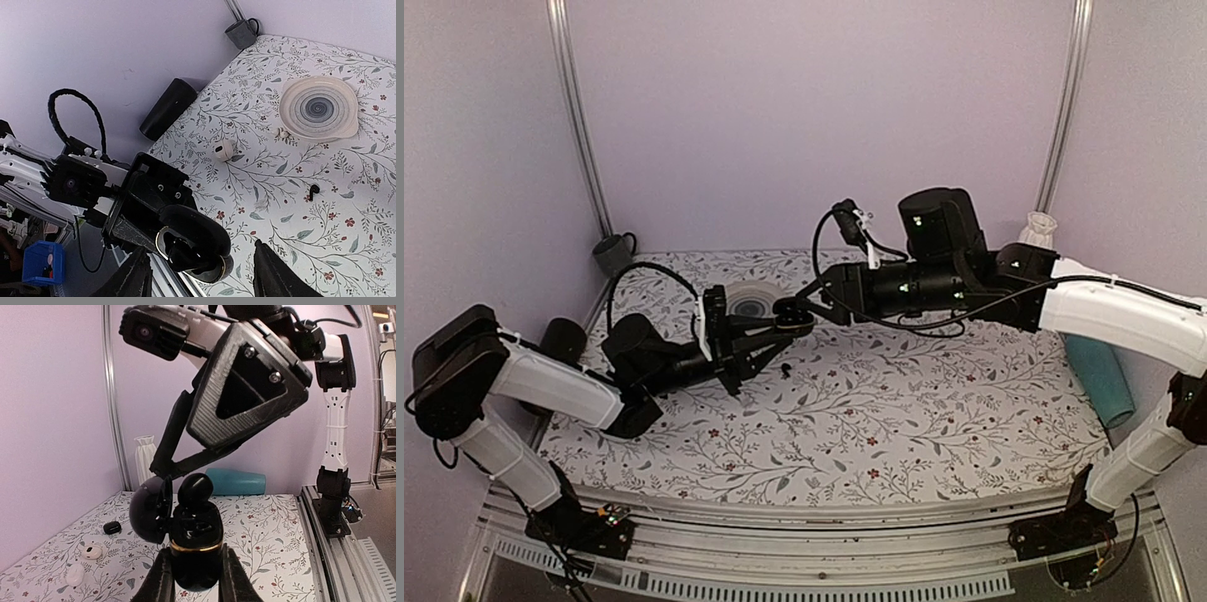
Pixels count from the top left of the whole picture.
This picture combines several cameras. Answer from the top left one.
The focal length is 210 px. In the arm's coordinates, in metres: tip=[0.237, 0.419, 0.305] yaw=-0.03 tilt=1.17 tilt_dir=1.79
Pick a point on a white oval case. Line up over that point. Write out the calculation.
White oval case: pixel (223, 149)
Spot straight below the gripper: (219, 259)
Error right in the picture: about -0.092 m
Error up in the picture: about 0.273 m
Picture right, in the arm's axes = (cos(yaw), sin(yaw)) = (cos(-0.03), sin(-0.03)) = (1.000, -0.030)
Picture up, in the arm's axes = (-sin(yaw), cos(yaw)) = (0.030, 1.000)
Move = error right * picture right + error up * picture up = -0.092 * (1.000, -0.030) + 0.273 * (0.030, 1.000) = (-0.084, 0.276) m
Target = tip + move = (0.237, 0.419) + (-0.084, 0.276) = (0.153, 0.695) m
Distance to move = sqrt((-0.084)^2 + 0.276^2) = 0.288 m
Lined up before moving (within 0.02 m)? 0.288 >= 0.02, so no
